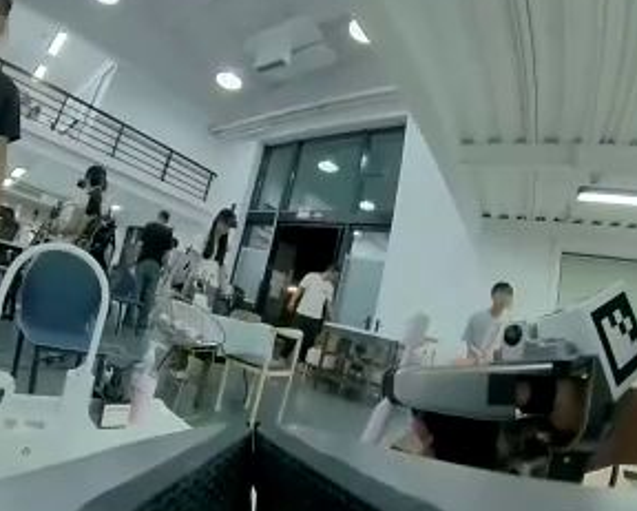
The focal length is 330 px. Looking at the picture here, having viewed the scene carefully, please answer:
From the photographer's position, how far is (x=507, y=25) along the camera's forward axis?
162.6 cm

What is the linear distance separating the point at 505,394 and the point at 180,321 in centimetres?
211.5

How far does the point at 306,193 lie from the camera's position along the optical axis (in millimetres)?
6332

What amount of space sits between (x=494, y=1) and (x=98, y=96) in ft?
20.759

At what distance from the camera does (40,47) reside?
13.842 feet

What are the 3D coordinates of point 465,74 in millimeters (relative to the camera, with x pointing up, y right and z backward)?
(1214, 1037, -2103)

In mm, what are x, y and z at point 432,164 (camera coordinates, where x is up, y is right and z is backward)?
(1356, 1746, -5008)

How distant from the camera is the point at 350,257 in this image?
18.379 ft

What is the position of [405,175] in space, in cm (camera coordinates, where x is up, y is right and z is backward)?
(122.1, 136.8, -516.4)

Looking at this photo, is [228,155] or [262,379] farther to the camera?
[228,155]

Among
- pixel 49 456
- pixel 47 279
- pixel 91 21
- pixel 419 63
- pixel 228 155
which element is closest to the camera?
pixel 49 456

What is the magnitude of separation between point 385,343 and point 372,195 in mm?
2655

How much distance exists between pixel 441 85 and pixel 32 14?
22.567ft

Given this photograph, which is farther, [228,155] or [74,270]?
[228,155]

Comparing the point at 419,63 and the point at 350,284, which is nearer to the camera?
the point at 419,63

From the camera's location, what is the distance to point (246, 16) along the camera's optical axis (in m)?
4.626

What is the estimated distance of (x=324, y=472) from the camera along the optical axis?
0.077m

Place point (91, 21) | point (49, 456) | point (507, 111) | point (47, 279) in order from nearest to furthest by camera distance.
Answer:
point (49, 456) → point (47, 279) → point (507, 111) → point (91, 21)

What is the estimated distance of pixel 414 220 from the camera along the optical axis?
16.193 ft

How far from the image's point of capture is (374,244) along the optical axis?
5470mm

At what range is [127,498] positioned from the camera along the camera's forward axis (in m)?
0.054

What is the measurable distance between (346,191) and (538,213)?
3076 mm

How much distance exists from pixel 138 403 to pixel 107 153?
5.913m
